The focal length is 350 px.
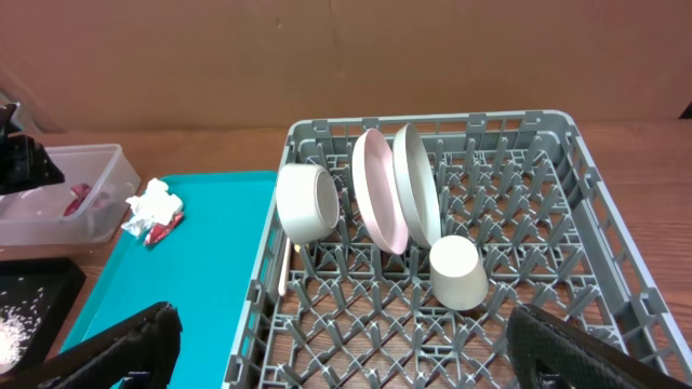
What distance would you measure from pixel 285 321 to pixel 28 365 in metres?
0.393

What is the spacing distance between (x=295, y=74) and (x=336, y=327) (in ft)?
1.643

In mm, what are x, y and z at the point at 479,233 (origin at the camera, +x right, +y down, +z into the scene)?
(212, 64, 543)

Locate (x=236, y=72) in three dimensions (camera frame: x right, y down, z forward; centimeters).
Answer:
(-22.4, -25.2, 73.5)

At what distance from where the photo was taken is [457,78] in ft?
2.210

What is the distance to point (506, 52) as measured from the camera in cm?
62.3

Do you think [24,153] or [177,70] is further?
[177,70]

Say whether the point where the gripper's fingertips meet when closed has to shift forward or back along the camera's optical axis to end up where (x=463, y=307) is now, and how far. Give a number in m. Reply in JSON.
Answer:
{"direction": "forward", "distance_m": 0.356}

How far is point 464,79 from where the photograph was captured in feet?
2.210

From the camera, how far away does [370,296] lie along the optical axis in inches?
20.19

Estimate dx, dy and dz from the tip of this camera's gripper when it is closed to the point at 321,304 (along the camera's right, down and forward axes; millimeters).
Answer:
(-31, 130, 424)

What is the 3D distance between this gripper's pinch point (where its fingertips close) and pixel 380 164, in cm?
42.1

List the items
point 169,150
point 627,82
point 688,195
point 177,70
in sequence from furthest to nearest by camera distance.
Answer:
1. point 169,150
2. point 177,70
3. point 627,82
4. point 688,195

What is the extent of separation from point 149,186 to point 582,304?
0.735 metres

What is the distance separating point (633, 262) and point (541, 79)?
37.2cm

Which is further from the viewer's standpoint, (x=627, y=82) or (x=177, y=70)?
(x=177, y=70)

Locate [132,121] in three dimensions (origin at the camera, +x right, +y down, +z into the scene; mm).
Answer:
(-534, -181, 884)

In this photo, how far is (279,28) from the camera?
64.8 centimetres

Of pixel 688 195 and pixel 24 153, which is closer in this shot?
pixel 24 153

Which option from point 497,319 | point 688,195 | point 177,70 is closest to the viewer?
point 497,319

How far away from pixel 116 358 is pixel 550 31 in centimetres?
71.9

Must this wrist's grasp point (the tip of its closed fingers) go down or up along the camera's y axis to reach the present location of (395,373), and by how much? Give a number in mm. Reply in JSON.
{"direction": "down", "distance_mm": 198}

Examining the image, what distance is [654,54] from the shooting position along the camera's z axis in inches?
23.19

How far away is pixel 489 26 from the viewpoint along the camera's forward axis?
1.950ft

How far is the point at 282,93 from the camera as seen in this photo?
2.483 feet

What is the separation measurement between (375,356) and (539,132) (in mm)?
474

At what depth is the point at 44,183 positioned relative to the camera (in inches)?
20.05
